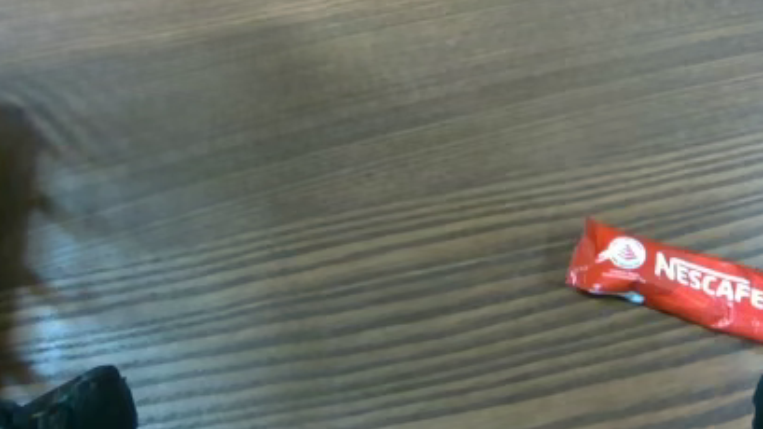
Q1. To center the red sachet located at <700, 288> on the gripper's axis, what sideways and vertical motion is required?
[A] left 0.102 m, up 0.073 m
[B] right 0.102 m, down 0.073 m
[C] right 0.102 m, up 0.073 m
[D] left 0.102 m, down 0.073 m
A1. B

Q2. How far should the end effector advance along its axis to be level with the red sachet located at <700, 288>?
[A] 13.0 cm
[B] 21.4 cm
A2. A

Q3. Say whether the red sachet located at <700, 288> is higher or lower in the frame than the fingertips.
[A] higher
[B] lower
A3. A

